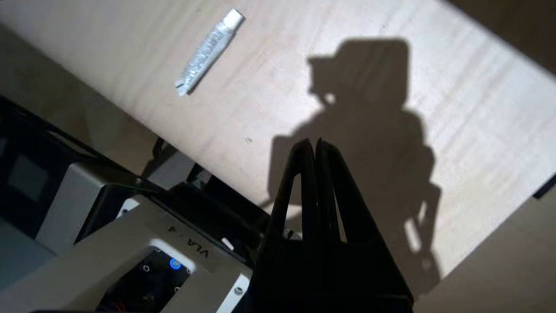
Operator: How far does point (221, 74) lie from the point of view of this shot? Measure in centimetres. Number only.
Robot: 23.3
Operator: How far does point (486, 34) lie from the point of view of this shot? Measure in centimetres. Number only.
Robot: 19.0
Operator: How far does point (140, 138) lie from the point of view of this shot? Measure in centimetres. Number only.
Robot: 115.1
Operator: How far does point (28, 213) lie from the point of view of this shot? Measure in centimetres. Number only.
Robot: 43.3
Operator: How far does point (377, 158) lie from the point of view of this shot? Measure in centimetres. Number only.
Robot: 22.4
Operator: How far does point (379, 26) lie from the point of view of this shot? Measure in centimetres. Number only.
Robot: 20.2
